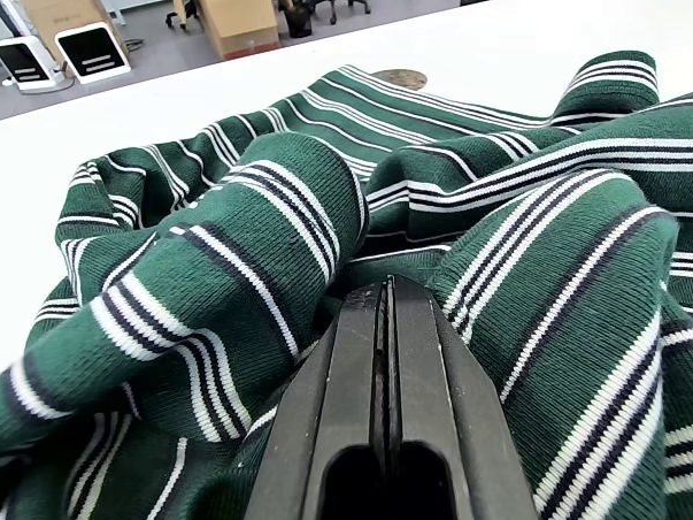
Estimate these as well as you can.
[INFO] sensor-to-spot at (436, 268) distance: 0.092 m
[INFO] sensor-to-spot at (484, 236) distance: 0.083 m
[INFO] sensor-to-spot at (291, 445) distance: 0.052 m
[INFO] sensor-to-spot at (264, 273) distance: 0.085 m
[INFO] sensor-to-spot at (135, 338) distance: 0.078 m
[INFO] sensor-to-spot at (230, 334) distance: 0.077 m
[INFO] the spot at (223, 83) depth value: 0.287 m
